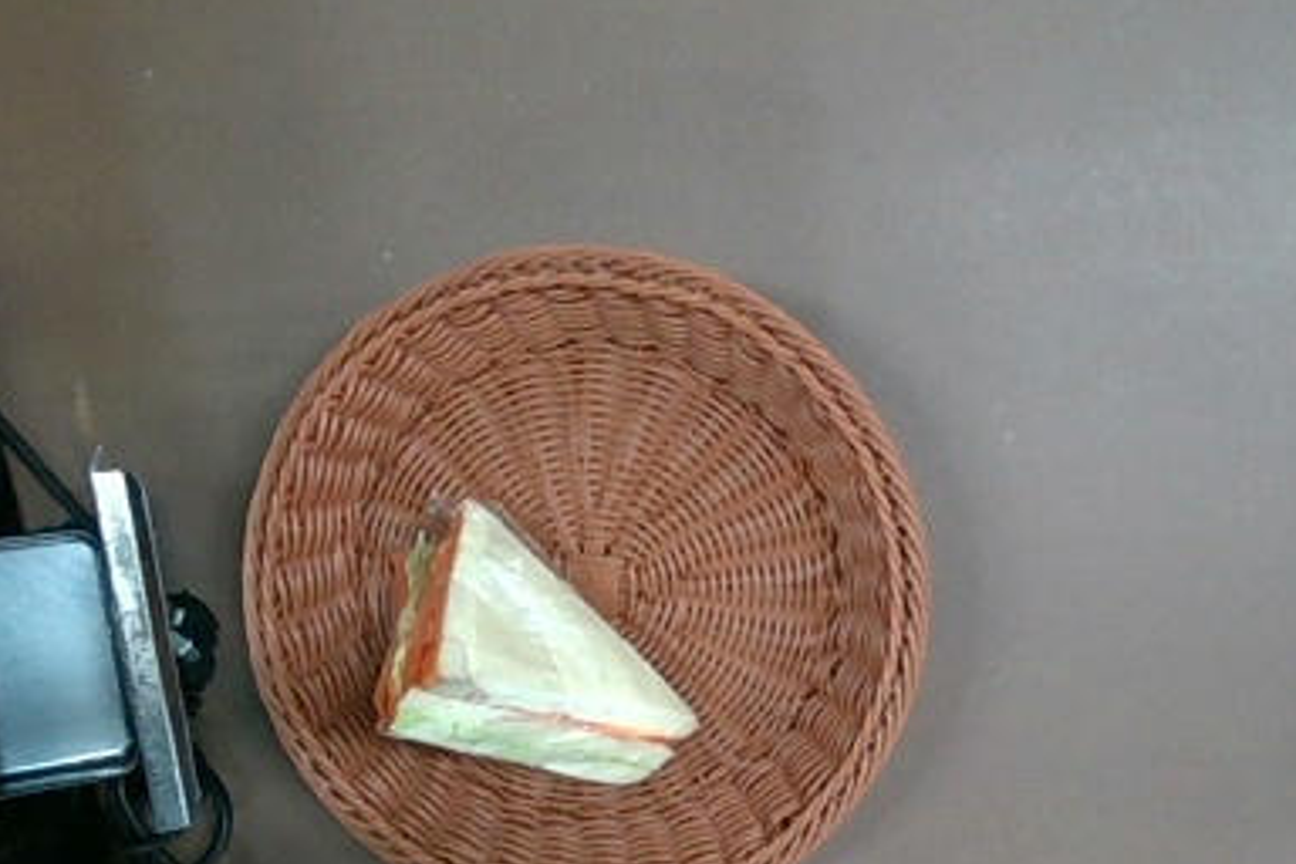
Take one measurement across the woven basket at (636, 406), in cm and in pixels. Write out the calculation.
Physical size ~ 28.9 cm
Edges: (244, 587), (926, 587)
Size in pixels = 926 - 244 = 682 px
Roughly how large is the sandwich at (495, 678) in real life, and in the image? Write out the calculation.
Physical size ~ 11.9 cm
Edges: (406, 588), (599, 782)
Size in pixels = sqrt((599 - 406)**2 + (782 - 588)**2) = 274 px
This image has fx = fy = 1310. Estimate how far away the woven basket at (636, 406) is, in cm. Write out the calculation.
Depth = focal length * physical size / size in pixels = 1310 * 28.9 / 682 = 55.5 cm
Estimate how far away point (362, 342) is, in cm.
53.8
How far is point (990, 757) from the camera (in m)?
0.62
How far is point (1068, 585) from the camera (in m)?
0.61
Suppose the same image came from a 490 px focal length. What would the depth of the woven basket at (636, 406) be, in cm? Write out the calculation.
Depth = focal length * physical size / size in pixels = 490 * 28.9 / 682 = 20.8 cm
